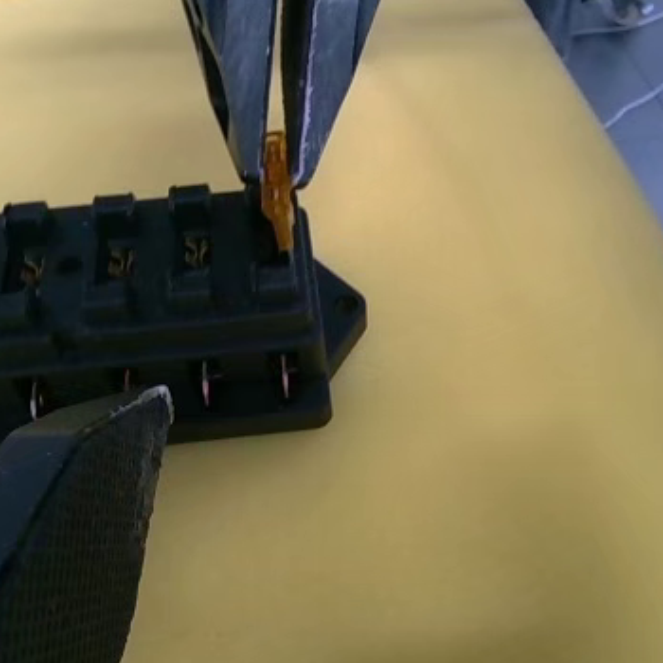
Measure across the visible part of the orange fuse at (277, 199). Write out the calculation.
Actual size ≈ 2.0 cm
Opposite edges: (277, 129), (277, 247)
Size in pixels = 247 - 129 = 118 px
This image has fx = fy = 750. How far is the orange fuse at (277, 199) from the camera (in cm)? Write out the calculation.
Distance = focal length × actual size / size in pixels = 750 × 2.0 / 118 = 12.7 cm
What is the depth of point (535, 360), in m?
0.15
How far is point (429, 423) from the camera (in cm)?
14.2
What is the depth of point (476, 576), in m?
0.12
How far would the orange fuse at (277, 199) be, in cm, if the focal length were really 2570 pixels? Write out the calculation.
Distance = focal length × actual size / size in pixels = 2570 × 2.0 / 118 = 43.6 cm
